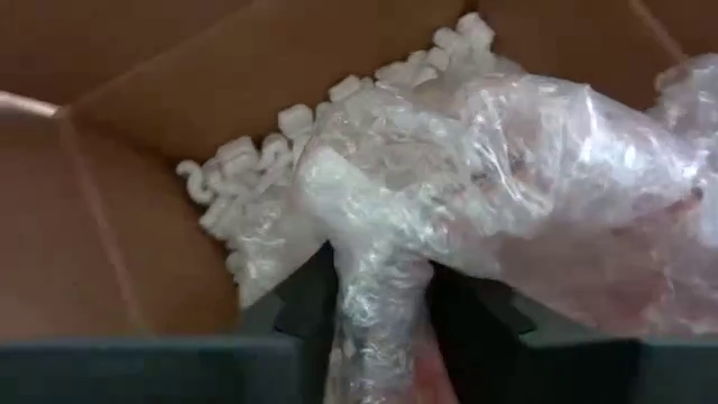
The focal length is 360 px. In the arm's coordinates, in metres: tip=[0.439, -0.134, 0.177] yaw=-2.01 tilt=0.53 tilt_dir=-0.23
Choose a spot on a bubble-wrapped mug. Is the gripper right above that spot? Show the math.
Bubble-wrapped mug: at (505, 191)
Spot straight below the gripper: (393, 264)
Gap right in the picture: about 0.026 m
Gap up in the picture: about 0.015 m
Picture right, in the arm's axes = (cos(yaw), sin(yaw)) = (cos(-2.01), sin(-2.01)) = (-0.425, -0.905)
Picture up, in the arm's axes = (-sin(yaw), cos(yaw)) = (0.905, -0.425)
Move = gap right * picture right + gap up * picture up = 0.026 * (-0.425, -0.905) + 0.015 * (0.905, -0.425) = (0.003, -0.030) m
New position = tip + move = (0.439, -0.134) + (0.003, -0.030) = (0.442, -0.164) m
Length of the move = sqrt(0.003^2 + (-0.030)^2) = 0.030 m
Lined up (within 0.02 m)? 0.030 >= 0.02, so no
